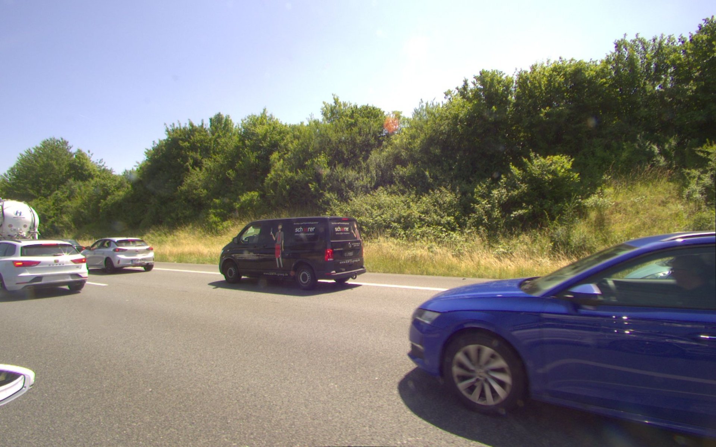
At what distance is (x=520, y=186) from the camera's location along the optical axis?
17382mm

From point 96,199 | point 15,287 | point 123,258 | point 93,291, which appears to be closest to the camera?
point 15,287

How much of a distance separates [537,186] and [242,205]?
22.0 meters

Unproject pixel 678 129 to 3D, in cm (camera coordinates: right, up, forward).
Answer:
(1691, 512, 1936)

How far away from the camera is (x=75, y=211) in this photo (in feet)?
155

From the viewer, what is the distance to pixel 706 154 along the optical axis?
1734 centimetres

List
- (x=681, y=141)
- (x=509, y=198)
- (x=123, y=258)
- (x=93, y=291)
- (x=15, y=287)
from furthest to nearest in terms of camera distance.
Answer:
(x=681, y=141) > (x=509, y=198) > (x=123, y=258) > (x=93, y=291) > (x=15, y=287)

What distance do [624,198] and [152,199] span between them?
124 feet

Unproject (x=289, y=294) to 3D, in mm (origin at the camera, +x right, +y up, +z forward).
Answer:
(-1730, -1552, 9238)

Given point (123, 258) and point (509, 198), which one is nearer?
point (123, 258)

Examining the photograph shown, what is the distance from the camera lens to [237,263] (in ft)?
36.6

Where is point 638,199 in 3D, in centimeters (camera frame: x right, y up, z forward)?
(1205, 128, 1575)

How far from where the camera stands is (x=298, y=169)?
27.6 metres

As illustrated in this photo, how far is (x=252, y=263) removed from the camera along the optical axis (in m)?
10.9

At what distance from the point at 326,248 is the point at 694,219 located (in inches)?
492

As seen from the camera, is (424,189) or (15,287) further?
(424,189)

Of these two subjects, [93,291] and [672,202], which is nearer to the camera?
[93,291]

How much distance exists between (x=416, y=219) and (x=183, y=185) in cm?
2548

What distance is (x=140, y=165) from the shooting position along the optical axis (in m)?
36.5

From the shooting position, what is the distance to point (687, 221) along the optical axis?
13.0m

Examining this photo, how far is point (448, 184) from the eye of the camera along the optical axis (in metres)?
21.0

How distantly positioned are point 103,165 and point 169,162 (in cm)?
3338

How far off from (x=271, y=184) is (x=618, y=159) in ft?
75.2
